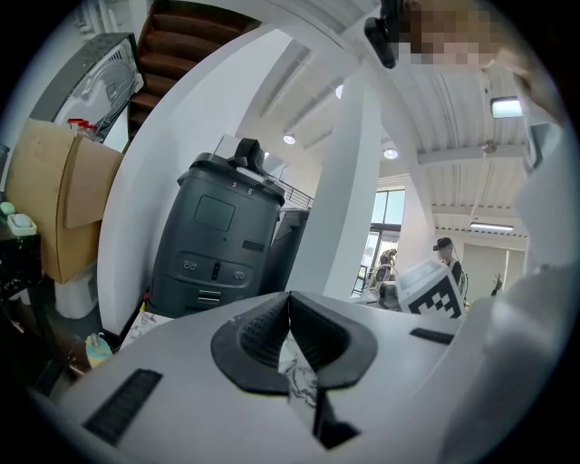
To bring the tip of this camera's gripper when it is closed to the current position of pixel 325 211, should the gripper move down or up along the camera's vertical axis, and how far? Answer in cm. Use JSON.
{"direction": "up", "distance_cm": 12.8}

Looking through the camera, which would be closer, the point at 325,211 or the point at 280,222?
the point at 325,211

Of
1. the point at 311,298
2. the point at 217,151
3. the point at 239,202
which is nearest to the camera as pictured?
the point at 311,298

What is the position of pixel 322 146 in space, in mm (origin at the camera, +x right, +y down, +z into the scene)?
(1470, -3412, 5115)

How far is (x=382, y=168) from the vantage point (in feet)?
15.854

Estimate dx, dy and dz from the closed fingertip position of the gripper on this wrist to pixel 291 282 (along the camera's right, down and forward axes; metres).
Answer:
(0.014, 0.215, 0.537)

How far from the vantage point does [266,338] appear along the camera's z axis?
0.075 metres

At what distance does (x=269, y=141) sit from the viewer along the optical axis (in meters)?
5.001

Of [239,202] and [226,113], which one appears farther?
[226,113]

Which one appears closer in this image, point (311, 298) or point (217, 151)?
point (311, 298)

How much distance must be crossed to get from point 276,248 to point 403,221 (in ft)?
18.083

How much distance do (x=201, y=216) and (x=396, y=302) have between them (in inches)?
25.28

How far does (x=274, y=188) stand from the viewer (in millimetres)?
638

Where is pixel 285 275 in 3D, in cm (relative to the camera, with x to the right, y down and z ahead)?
(-1.4, 34.5, 95.0)

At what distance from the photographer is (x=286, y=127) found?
472.5 cm

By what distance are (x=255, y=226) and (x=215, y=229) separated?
18.6 centimetres

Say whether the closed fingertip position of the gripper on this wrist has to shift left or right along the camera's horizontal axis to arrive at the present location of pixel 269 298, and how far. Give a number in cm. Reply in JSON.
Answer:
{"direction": "left", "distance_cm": 2.1}

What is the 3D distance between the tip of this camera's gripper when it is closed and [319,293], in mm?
437

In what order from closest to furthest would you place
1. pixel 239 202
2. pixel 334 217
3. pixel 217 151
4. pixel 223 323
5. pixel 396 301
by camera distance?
pixel 223 323
pixel 396 301
pixel 334 217
pixel 239 202
pixel 217 151

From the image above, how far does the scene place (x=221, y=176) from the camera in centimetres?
54.7

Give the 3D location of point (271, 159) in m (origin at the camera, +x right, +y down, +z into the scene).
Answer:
(-0.666, -2.943, 5.524)

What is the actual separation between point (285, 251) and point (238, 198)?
556mm

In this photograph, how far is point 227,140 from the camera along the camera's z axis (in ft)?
5.224

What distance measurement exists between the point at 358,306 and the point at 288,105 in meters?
5.649

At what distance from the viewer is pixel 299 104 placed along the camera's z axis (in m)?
3.666

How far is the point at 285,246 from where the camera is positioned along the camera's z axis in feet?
3.354

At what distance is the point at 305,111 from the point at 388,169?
402.5 cm
